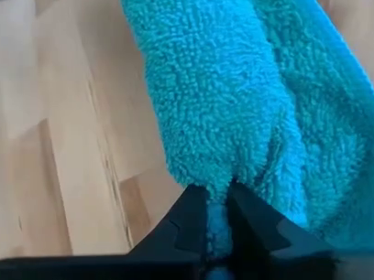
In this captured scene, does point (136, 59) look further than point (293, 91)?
Yes

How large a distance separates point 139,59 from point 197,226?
9.4 centimetres

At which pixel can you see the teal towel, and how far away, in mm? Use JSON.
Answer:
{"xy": [244, 175], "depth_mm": 101}

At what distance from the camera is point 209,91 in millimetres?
106

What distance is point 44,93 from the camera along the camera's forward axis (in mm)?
170

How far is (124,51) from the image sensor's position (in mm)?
145

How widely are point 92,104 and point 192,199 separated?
8.7cm

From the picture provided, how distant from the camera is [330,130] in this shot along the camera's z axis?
0.100 metres

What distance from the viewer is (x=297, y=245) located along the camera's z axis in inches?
2.41

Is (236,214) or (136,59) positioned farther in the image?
(136,59)

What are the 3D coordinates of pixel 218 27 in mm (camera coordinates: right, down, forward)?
(12, -41, 110)

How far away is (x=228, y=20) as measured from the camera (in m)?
0.110

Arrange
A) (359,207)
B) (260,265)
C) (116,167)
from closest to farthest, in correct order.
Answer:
1. (260,265)
2. (359,207)
3. (116,167)

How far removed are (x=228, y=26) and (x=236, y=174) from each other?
0.178 feet

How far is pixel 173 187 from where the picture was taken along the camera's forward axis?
0.408ft

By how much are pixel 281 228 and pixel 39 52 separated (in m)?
0.169

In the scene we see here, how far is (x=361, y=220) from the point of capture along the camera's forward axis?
0.092m

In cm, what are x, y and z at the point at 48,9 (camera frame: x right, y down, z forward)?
(-8.2, -7.7, 17.6)
